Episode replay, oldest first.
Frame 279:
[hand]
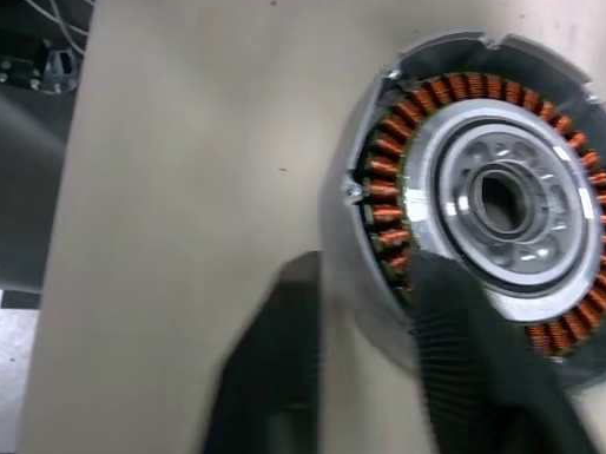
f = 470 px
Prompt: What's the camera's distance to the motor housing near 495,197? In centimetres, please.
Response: 12.0

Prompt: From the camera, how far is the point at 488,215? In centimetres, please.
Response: 11.7

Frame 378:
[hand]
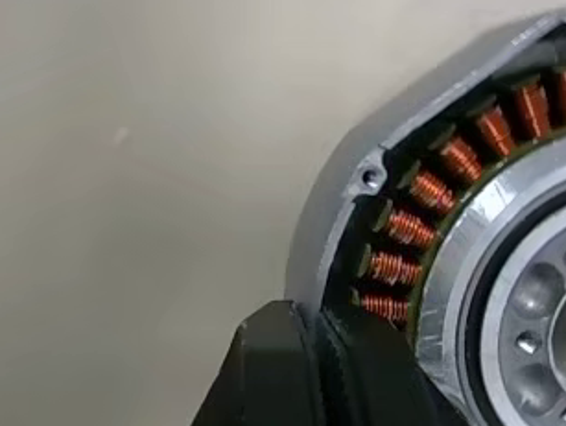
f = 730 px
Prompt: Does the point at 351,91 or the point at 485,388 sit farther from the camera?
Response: point at 351,91

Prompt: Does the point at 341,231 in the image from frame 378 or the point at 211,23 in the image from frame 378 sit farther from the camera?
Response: point at 211,23 in the image from frame 378

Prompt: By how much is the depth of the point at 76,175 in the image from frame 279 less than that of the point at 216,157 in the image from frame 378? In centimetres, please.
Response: 2.3

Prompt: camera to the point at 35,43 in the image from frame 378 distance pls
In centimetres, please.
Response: 12.3

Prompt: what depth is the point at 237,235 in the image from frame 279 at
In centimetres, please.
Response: 11.1

